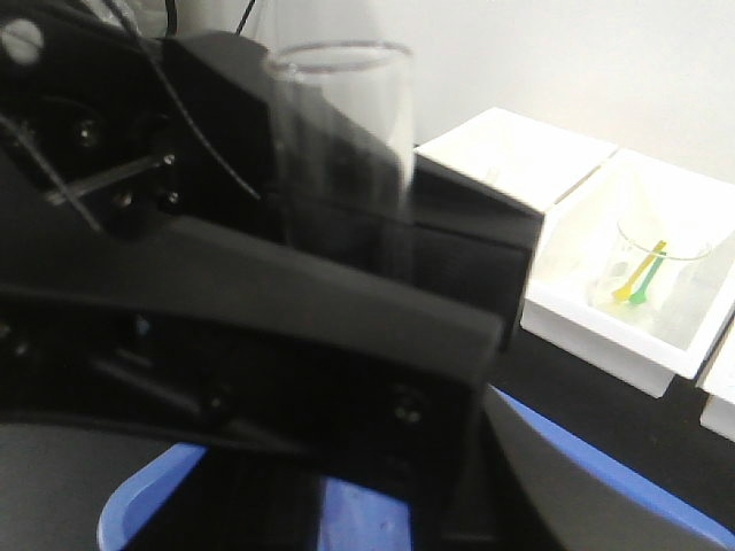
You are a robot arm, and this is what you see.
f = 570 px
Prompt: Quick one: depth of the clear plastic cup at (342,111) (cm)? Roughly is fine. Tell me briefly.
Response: It's 9 centimeters away.

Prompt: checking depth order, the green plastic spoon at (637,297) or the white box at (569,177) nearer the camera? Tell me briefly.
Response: That's the green plastic spoon.

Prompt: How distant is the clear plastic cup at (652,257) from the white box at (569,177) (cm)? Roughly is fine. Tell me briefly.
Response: 20 centimeters

